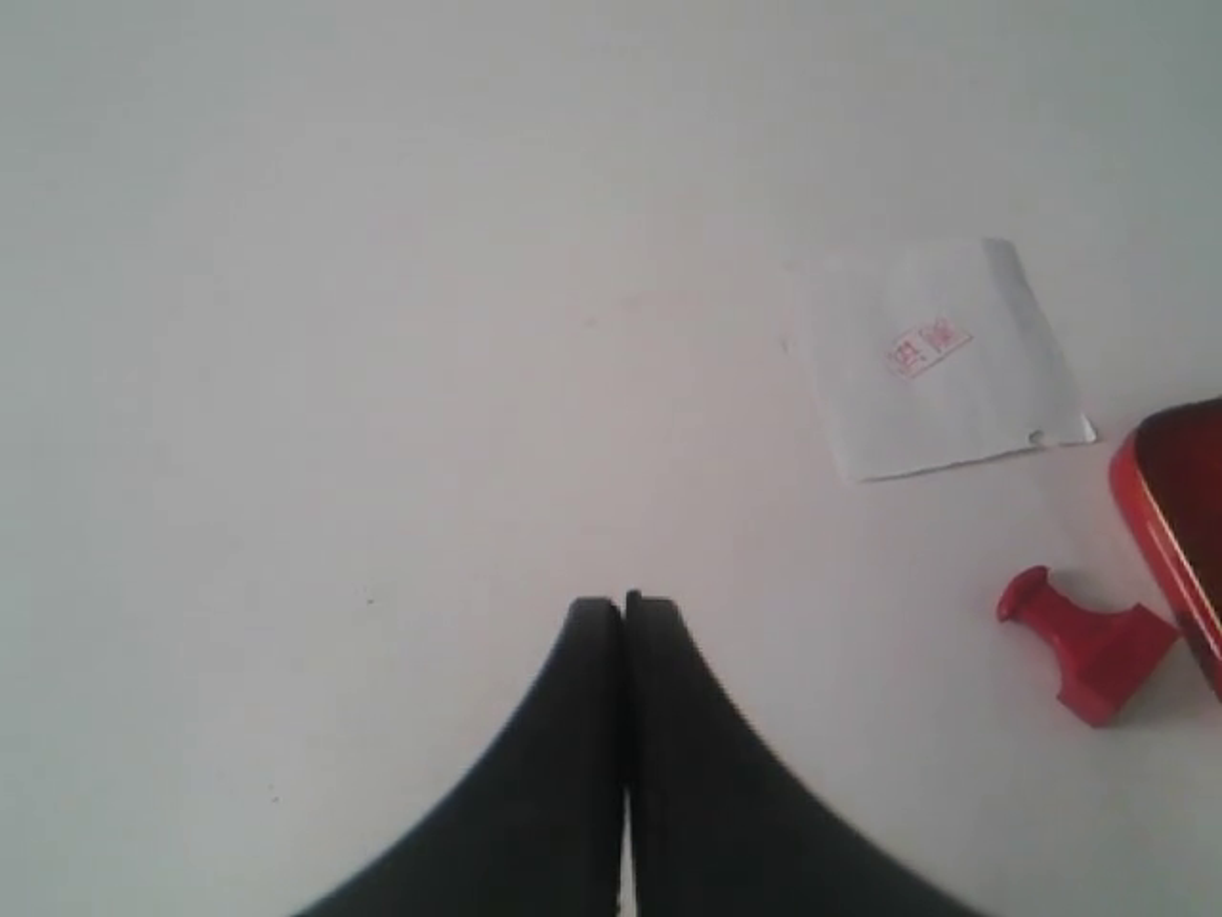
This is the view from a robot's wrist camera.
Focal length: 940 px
Let's figure out how wide the white paper at x=936, y=354 is. In centimeters, please. Digits only. Answer: 11.1
What depth does the camera see the white paper at x=936, y=354 at in centimeters? Digits only. Answer: 42.7
